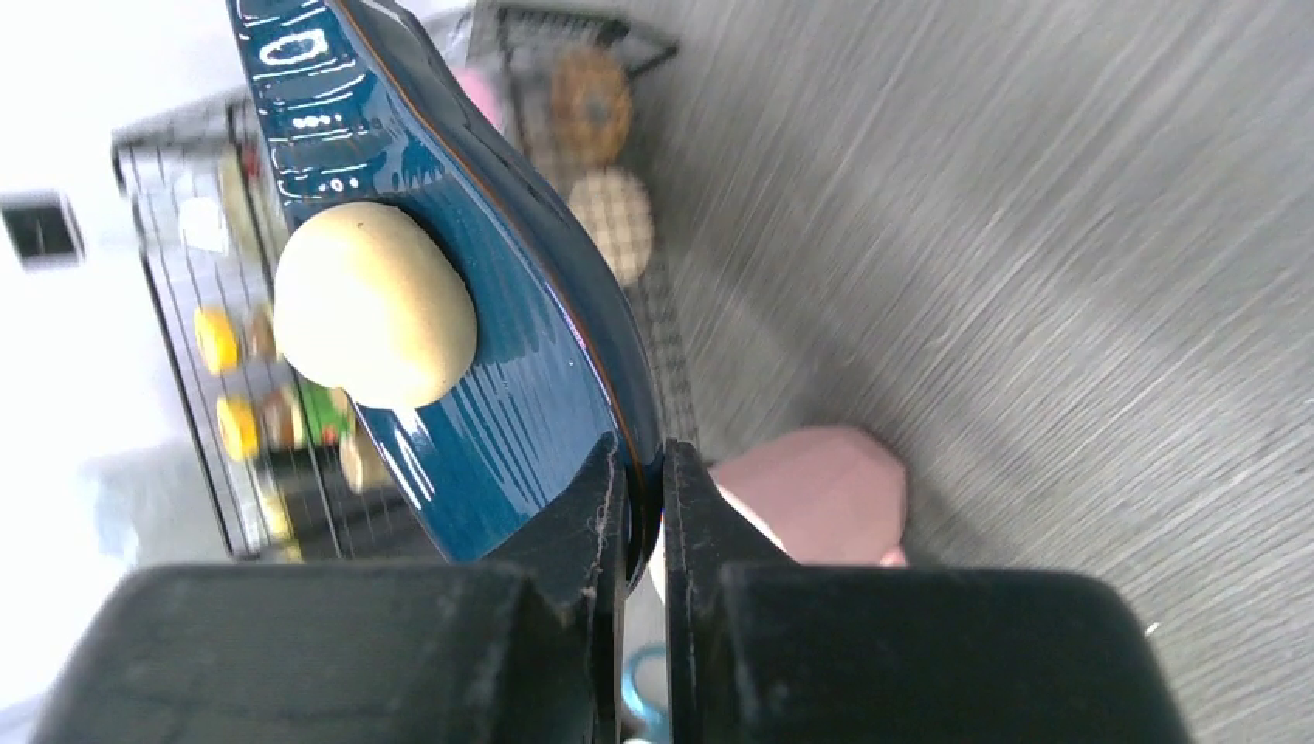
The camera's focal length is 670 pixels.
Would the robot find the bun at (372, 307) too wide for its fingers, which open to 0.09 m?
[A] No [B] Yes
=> A
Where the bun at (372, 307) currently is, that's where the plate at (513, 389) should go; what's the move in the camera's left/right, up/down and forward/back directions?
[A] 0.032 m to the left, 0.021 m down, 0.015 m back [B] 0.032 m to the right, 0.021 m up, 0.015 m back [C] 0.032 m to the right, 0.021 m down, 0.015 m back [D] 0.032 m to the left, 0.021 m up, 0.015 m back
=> D
